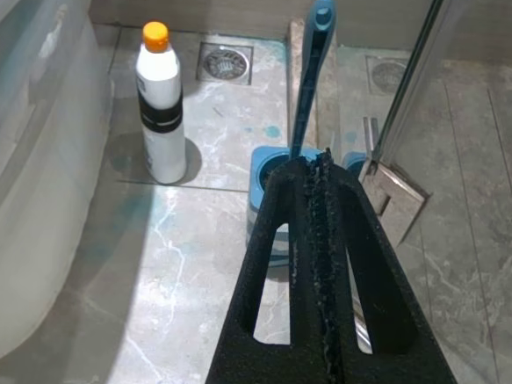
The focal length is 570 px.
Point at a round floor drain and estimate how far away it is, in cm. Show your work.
Pixel: (224, 62)
Edge pixels: (203, 64), (248, 64)
Span in pixels = 248 - 203 = 45 px
True span ≈ 8.5 cm
Depth = focal length * true span / span in pixels = 570 * 8.5 / 45 = 107.7 cm
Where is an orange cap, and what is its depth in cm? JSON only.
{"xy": [154, 32], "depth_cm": 70.0}
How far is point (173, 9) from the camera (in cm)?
105.5
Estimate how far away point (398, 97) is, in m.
0.463
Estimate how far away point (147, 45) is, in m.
0.707
